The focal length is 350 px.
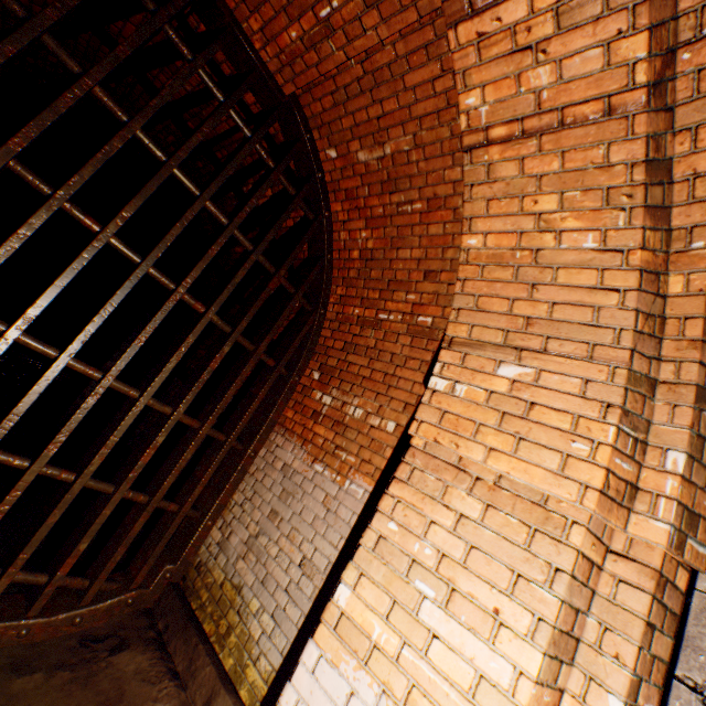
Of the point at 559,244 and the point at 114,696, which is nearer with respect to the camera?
the point at 559,244

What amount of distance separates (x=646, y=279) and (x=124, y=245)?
10.3 ft

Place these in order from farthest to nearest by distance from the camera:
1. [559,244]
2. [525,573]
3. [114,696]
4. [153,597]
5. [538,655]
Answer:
[153,597], [114,696], [559,244], [525,573], [538,655]

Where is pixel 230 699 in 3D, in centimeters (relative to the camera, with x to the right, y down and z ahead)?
(-80, 227, 230)

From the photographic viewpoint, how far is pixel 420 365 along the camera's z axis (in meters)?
2.90

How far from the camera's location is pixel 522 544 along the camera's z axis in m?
1.45

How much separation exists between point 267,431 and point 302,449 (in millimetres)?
526

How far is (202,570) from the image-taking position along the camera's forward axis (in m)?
3.15

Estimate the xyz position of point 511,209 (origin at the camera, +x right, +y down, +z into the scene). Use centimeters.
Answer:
(79, -72, 176)

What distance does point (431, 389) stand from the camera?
6.54 ft

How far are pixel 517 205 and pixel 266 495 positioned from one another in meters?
2.98

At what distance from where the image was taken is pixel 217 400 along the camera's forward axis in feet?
10.8

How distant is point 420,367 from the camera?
9.50ft

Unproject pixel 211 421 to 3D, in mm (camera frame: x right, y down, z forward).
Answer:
(-1287, 626, 3205)

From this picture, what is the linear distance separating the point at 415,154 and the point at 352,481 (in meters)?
2.61

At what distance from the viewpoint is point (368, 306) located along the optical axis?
3418 mm

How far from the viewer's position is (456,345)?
78.0 inches

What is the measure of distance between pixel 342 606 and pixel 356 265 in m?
2.79

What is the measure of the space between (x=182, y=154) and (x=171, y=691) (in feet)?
12.5

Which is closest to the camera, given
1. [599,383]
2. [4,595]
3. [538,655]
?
[538,655]

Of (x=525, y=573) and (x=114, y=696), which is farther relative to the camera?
(x=114, y=696)

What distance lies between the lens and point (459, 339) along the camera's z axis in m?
1.98

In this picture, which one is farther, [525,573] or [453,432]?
[453,432]
